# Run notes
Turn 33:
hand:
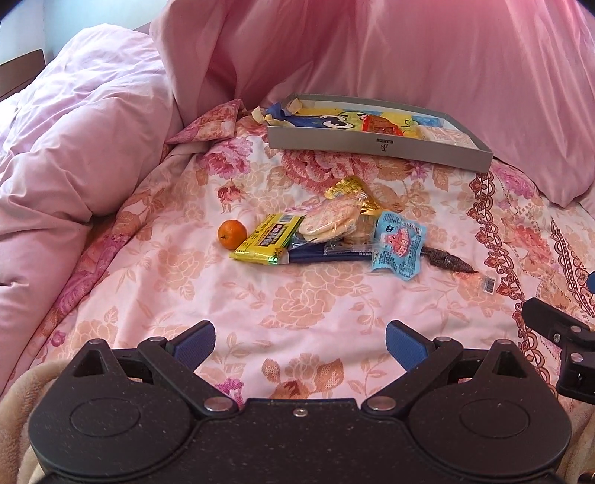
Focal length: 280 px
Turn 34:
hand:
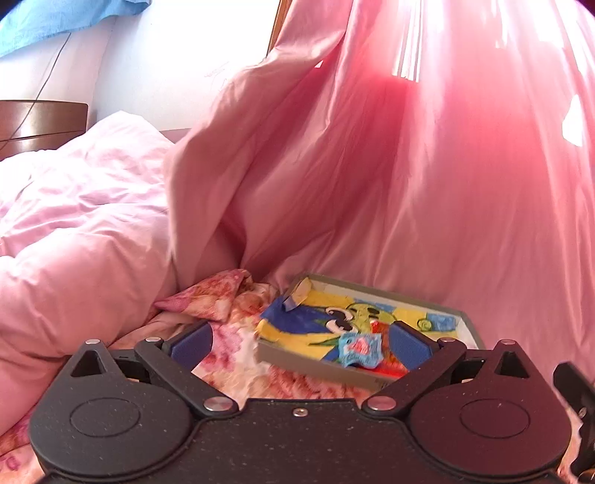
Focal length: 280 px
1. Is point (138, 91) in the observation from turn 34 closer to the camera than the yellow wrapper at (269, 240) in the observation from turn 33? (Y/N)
N
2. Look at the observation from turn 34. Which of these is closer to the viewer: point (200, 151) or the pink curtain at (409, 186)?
point (200, 151)
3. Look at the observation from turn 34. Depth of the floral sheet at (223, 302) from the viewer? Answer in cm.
42.8 cm
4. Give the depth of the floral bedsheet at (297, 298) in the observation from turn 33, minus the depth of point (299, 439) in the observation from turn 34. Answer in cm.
24.0 cm
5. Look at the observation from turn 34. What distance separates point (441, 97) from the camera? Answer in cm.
40.2 cm
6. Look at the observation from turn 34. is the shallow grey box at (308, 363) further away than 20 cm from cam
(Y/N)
Y
